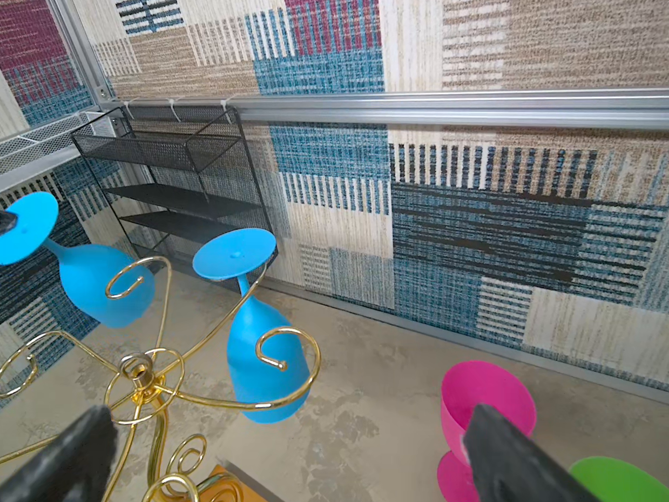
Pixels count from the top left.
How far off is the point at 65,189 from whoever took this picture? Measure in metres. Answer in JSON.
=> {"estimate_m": 0.722}
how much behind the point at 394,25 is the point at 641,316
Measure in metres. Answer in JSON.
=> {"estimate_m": 0.095}
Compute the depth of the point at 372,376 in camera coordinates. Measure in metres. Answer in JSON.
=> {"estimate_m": 0.618}
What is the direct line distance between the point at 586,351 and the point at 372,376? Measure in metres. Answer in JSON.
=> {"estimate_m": 0.318}
